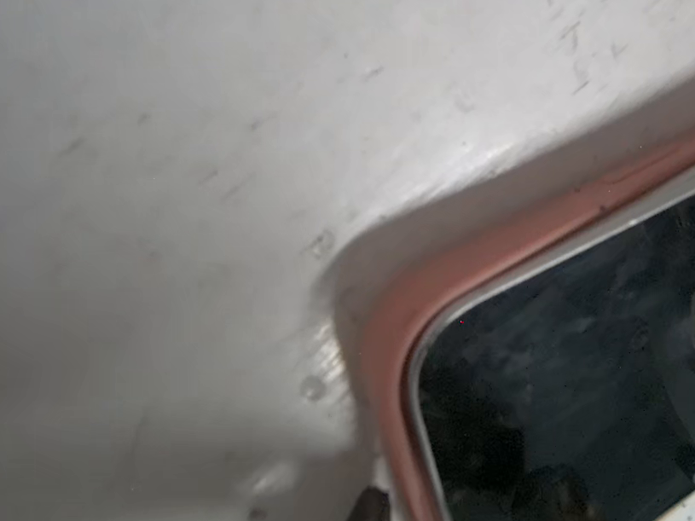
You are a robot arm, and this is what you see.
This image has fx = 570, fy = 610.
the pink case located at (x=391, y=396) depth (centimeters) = 9
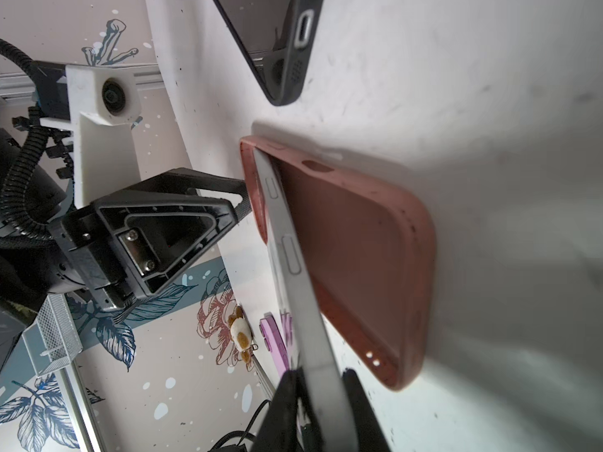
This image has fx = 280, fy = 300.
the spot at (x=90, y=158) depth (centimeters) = 19
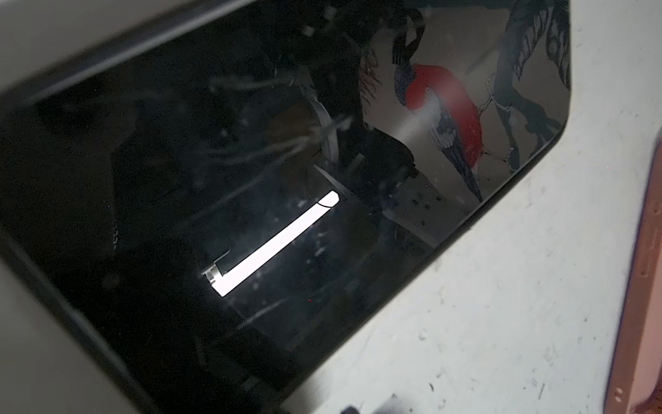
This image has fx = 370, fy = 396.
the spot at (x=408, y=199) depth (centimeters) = 10
